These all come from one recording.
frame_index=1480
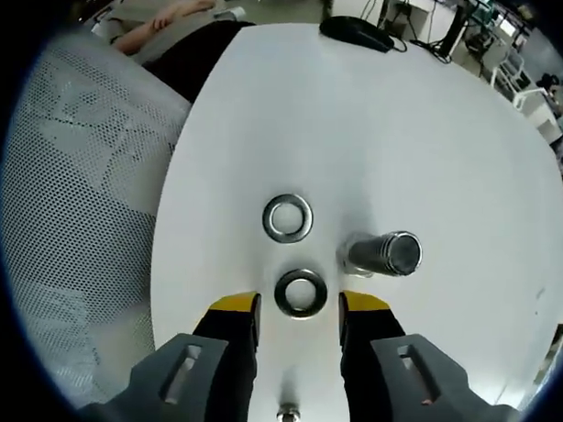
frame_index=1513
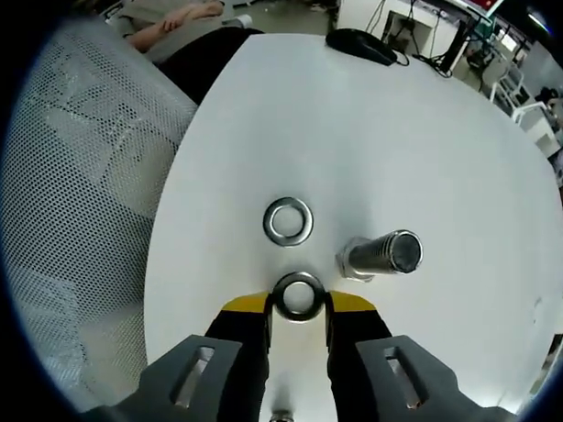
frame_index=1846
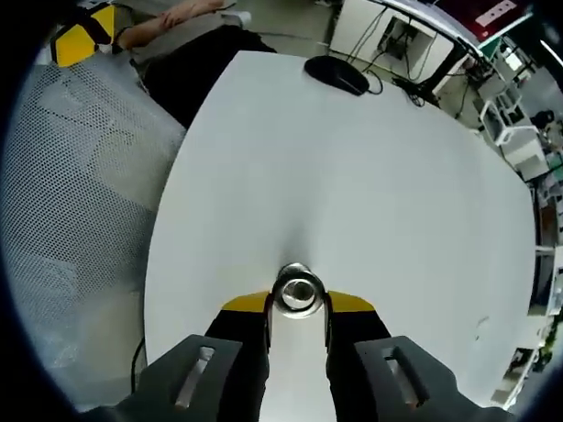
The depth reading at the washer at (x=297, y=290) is 0.130 meters.
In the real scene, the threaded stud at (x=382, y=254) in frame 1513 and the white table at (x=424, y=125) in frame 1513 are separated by 0.190 meters, point to point.
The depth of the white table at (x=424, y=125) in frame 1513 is 0.162 meters.
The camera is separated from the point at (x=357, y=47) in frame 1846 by 1.138 meters.
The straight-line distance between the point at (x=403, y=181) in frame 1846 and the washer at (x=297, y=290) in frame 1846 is 0.211 meters.
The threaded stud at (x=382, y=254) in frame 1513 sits 0.073 meters from the camera.
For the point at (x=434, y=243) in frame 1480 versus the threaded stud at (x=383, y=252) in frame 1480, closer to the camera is the threaded stud at (x=383, y=252) in frame 1480.
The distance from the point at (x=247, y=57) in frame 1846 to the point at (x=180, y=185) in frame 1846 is 0.269 meters.
